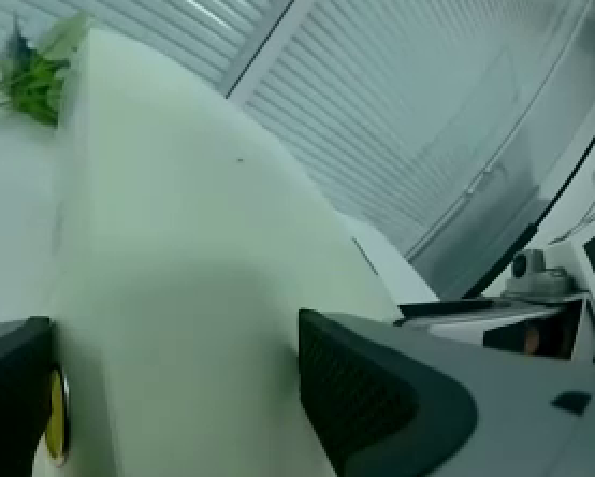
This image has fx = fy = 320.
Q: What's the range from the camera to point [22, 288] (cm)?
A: about 15.7 cm
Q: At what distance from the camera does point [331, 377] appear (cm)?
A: about 10.0 cm
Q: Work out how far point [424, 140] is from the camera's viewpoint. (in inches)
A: about 35.3 in
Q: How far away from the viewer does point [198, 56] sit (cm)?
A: about 42.0 cm
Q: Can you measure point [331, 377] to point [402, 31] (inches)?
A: about 27.4 in
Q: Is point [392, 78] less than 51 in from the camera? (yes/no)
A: yes
